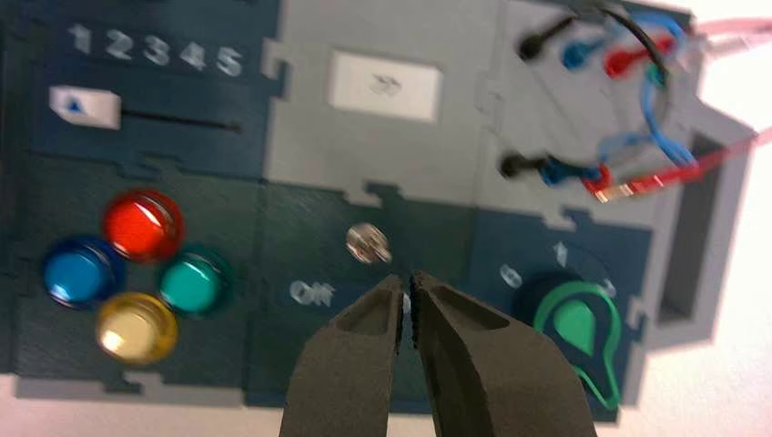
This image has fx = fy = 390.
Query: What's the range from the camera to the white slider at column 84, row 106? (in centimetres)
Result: 14.9
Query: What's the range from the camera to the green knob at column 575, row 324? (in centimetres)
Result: 17.7
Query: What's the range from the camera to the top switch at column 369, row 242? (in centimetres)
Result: 18.3
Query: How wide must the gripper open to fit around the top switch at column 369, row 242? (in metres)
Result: 0.020
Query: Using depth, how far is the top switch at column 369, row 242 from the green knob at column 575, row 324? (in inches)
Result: 4.0
